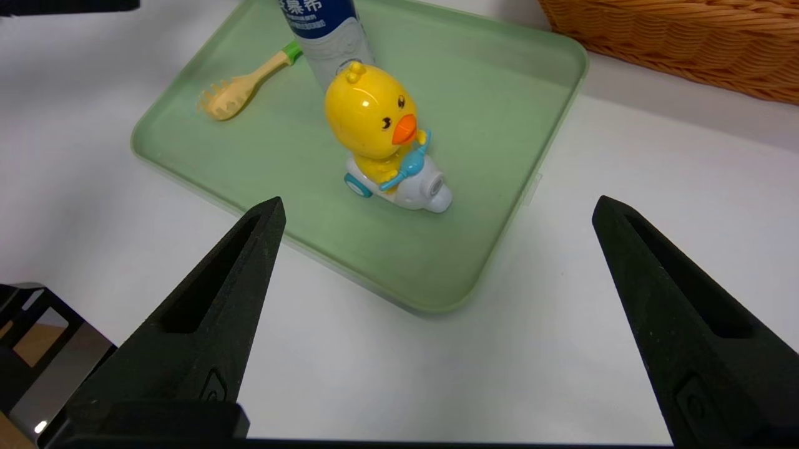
The span of the duck from edge to edge is 5.1 centimetres.
Of the orange basket and the duck, the one sitting further away is the orange basket.
Of the blue-capped bottle and the green tray, nearest the camera position is the blue-capped bottle.
